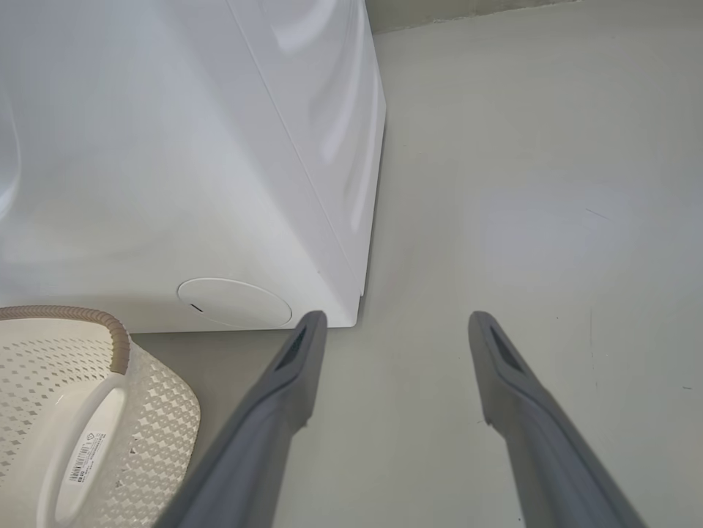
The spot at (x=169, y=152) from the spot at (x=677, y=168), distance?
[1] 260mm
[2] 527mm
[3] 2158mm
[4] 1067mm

[2]

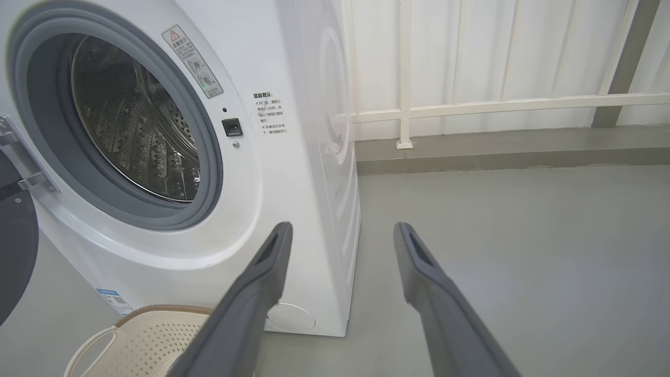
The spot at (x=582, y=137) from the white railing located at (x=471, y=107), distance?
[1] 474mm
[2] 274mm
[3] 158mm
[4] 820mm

[1]

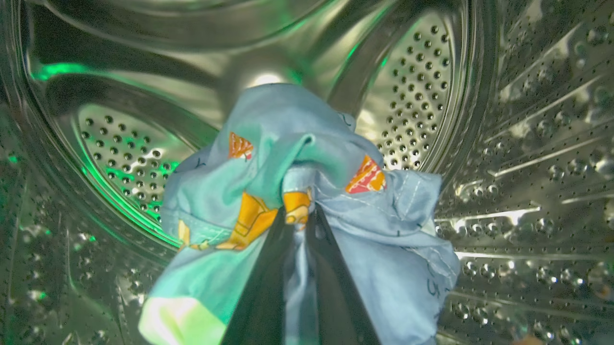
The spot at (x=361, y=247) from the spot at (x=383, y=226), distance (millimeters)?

14mm

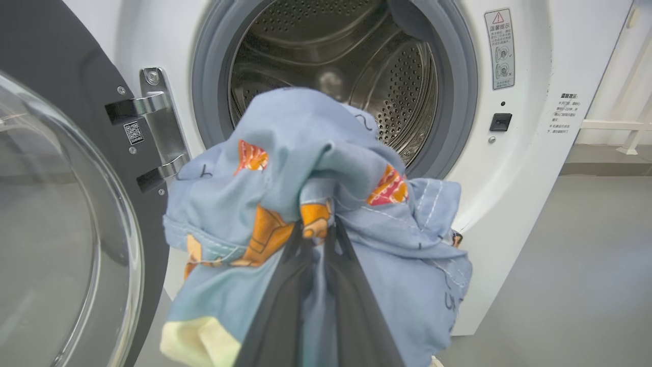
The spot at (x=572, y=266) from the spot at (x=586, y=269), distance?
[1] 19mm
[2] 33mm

[2]

